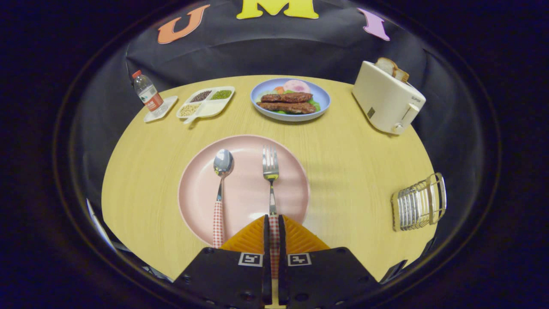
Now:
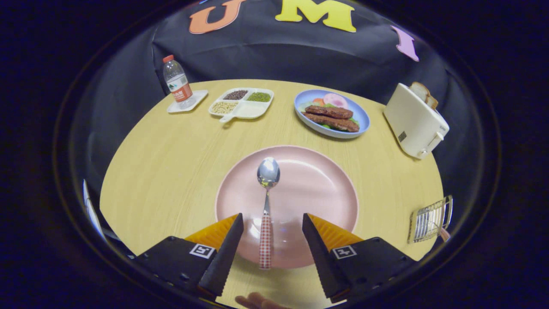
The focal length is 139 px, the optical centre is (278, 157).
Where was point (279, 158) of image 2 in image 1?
[233, 148]
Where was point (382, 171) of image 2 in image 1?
[349, 150]
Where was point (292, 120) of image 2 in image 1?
[250, 111]
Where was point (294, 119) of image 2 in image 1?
[252, 109]
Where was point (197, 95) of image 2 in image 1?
[168, 102]
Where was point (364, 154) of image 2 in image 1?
[326, 135]
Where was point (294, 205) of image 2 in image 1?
[247, 191]
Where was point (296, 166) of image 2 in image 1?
[248, 154]
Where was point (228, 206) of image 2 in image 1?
[191, 196]
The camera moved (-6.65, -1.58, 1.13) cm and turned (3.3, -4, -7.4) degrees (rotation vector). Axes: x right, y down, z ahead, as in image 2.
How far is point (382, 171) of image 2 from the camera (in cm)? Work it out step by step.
In image 1: (349, 150)
Lens distortion: too large to triangulate
Depth by eye ≈ 24.9 cm
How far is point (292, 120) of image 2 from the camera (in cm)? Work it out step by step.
In image 1: (250, 111)
Lens distortion: too large to triangulate
Depth by eye ≈ 32.7 cm
